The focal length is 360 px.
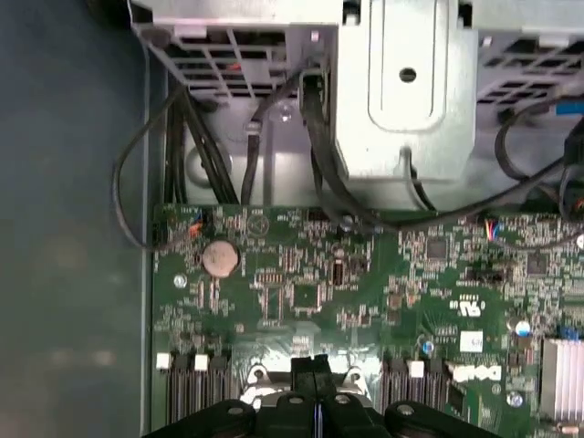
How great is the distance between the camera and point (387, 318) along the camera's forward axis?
0.680 feet

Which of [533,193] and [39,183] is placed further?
[533,193]

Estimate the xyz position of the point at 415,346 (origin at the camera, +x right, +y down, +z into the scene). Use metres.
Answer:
(0.072, 0.071, 0.207)

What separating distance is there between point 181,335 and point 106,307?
0.186 feet

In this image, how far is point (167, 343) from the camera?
20.9 cm

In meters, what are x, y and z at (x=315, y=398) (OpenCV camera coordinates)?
(0.008, 0.055, 0.114)

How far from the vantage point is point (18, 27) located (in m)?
0.110

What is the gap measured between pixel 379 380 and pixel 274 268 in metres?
0.088

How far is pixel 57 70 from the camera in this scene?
12.7 centimetres

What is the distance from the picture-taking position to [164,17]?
0.411 ft

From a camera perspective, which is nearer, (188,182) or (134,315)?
(134,315)

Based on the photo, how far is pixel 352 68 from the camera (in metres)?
0.124

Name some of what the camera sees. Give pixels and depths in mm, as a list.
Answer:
- green motherboard (301,292): 208 mm

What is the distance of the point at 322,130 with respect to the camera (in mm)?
135

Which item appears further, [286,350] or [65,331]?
[286,350]

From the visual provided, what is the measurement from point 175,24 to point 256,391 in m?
0.185

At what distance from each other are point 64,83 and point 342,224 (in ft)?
0.473

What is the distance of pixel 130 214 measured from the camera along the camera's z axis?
0.605 feet
